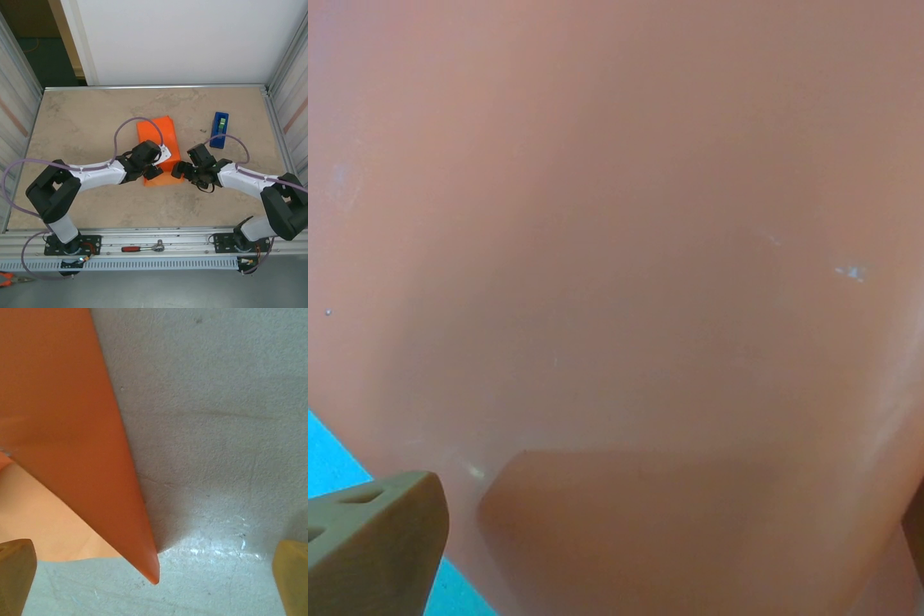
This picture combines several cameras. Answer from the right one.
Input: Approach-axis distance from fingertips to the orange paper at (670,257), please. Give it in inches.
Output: 0.7 inches.
